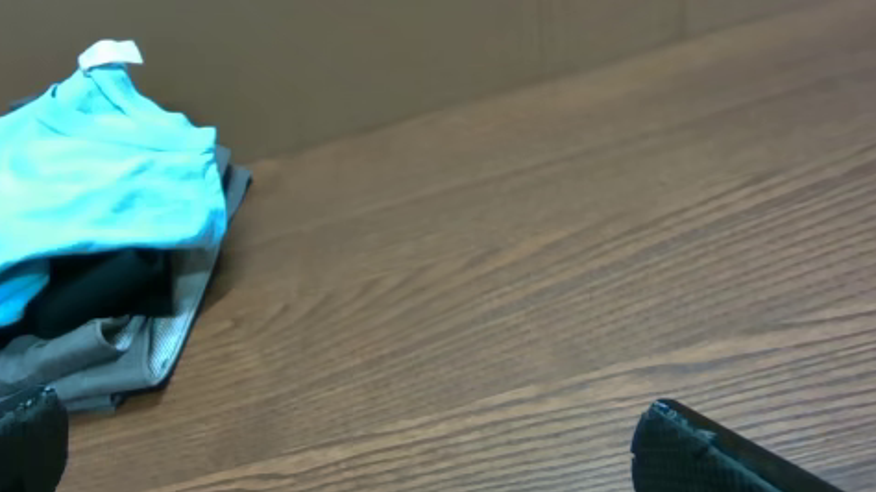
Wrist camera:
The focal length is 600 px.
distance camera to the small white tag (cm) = 45.8
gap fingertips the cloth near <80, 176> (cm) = 34.6
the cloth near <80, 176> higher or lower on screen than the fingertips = higher
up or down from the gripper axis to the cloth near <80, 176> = down
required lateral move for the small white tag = left
